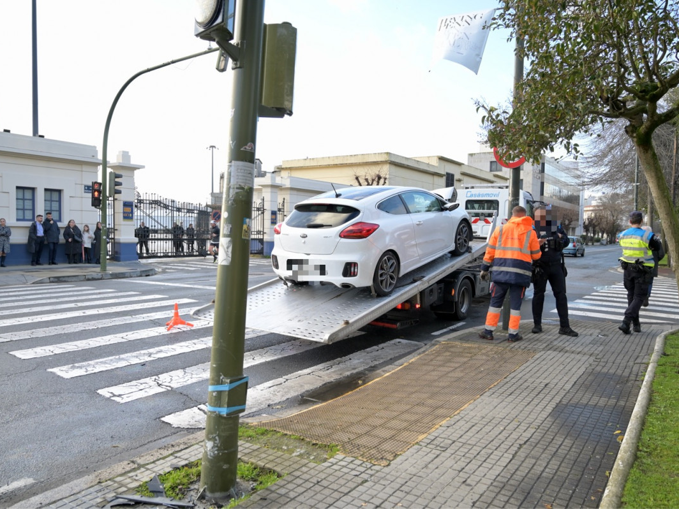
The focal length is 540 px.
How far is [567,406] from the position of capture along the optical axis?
4881 mm

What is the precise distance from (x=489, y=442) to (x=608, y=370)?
279 centimetres

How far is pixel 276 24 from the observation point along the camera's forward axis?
3.57 meters

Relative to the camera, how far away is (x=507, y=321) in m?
8.24

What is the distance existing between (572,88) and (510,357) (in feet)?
11.0

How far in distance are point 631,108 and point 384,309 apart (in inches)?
159

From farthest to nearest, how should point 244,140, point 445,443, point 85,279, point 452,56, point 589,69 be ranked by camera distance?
point 85,279 → point 452,56 → point 589,69 → point 445,443 → point 244,140

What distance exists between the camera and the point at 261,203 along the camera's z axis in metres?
30.6

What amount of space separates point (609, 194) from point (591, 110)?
33.3 m

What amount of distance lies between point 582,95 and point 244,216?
15.9ft

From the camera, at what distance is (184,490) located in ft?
11.5

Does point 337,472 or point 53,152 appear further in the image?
point 53,152

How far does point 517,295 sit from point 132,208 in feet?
64.9

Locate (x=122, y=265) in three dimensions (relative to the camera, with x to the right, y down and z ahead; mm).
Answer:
(-8491, 413, 21426)

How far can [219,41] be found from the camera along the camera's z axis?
10.7 feet

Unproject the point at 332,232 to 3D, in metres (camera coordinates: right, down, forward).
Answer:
(-0.09, -0.31, 7.64)

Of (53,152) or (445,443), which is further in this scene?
(53,152)

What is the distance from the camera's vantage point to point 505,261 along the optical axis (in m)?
7.69

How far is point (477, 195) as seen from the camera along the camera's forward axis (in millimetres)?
19023

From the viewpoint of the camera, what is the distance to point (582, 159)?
28378 millimetres

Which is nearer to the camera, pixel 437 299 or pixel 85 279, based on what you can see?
pixel 437 299

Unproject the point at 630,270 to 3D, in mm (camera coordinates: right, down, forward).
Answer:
(4554, 254, 8394)

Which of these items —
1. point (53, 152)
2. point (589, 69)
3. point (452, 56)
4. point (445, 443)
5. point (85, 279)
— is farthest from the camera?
point (53, 152)
